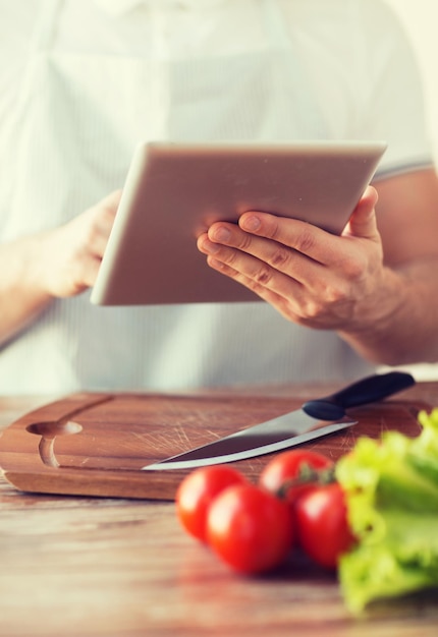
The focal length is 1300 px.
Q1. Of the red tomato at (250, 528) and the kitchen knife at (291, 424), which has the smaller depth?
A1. red tomato

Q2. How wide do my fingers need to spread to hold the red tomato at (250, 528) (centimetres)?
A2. 6.0

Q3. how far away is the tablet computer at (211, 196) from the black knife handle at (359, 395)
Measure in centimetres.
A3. 26.4

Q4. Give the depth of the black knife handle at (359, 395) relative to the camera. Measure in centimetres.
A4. 121.6

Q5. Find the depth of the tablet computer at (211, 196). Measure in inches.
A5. 42.1

